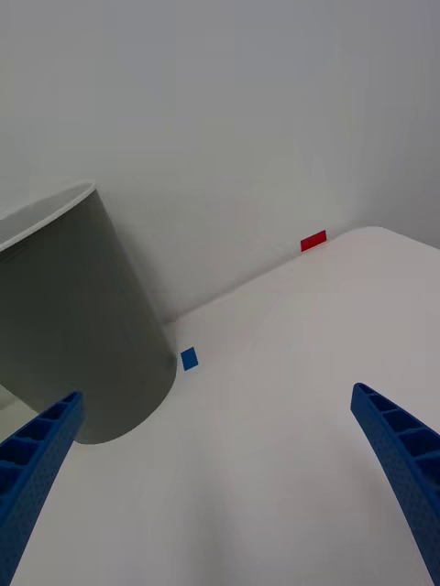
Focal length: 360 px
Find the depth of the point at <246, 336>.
The point at <246, 336> sits 43.9 centimetres from the camera.
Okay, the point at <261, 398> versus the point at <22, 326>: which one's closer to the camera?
The nearer to the camera, of the point at <261, 398> and the point at <22, 326>, is the point at <22, 326>.
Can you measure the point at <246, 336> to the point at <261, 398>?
Going straight from the point at <246, 336> to the point at <261, 398> covers 10.2 centimetres.
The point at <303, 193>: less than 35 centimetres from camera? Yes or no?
No
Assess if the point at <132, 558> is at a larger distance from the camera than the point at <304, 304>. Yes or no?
No
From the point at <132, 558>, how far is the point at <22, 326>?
distance from the point at <132, 558> to the point at <22, 326> is roughly 19.8 centimetres
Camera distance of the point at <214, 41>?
The distance between the camera and the point at <214, 41> comes out to 39.3 centimetres.
